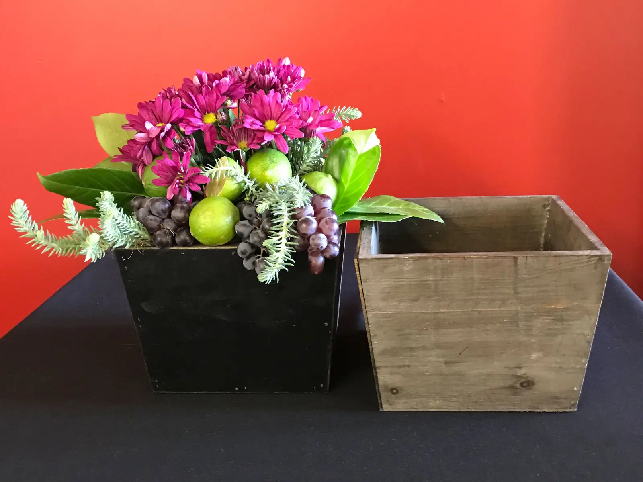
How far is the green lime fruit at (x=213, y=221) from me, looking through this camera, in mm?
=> Looks like 686 millimetres.
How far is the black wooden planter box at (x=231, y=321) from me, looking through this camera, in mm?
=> Looks like 758 millimetres.
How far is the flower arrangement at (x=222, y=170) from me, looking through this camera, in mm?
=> Looks like 685 millimetres.
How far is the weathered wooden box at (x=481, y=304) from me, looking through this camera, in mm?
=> Looks like 690 millimetres.
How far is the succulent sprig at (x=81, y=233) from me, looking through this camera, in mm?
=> Looks like 701 millimetres.
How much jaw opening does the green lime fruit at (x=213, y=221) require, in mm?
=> It measures about 53 millimetres.
